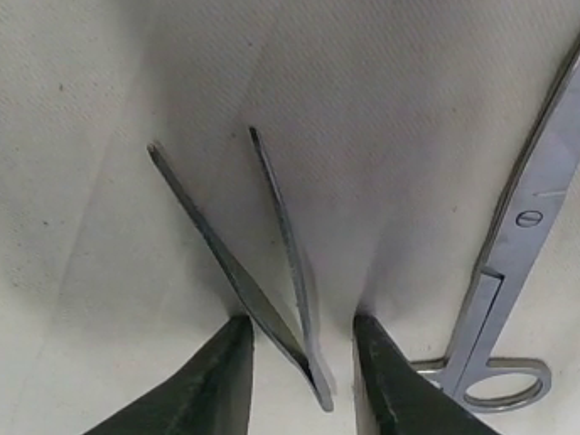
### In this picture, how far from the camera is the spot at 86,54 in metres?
0.089

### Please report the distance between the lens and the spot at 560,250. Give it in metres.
0.125

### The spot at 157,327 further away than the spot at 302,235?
yes

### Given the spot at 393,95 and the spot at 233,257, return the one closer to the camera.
spot at 393,95

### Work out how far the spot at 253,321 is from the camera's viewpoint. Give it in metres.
0.141

